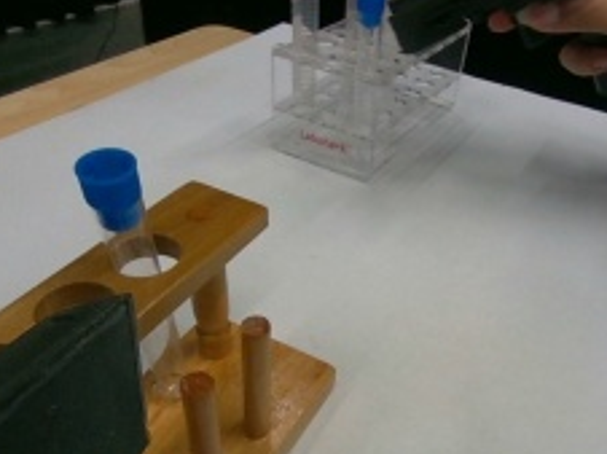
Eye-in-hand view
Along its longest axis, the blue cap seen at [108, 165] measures 0.023 metres.
